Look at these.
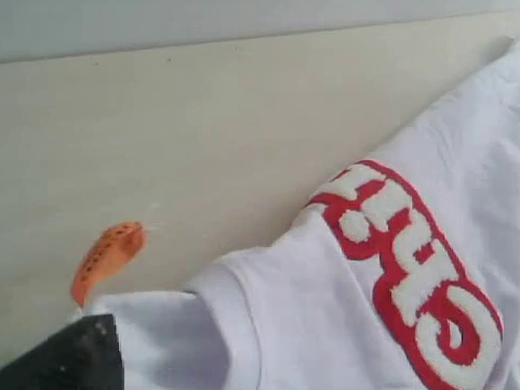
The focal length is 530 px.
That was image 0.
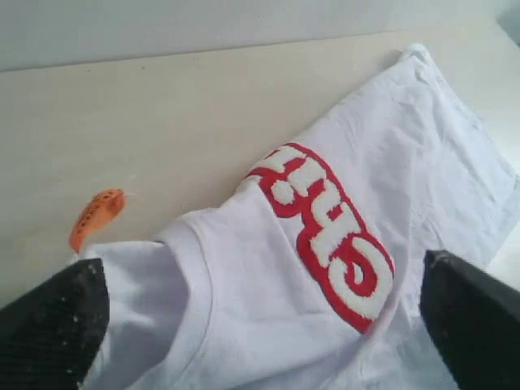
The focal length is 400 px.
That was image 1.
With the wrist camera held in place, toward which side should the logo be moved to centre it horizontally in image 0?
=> left
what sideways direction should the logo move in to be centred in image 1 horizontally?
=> left
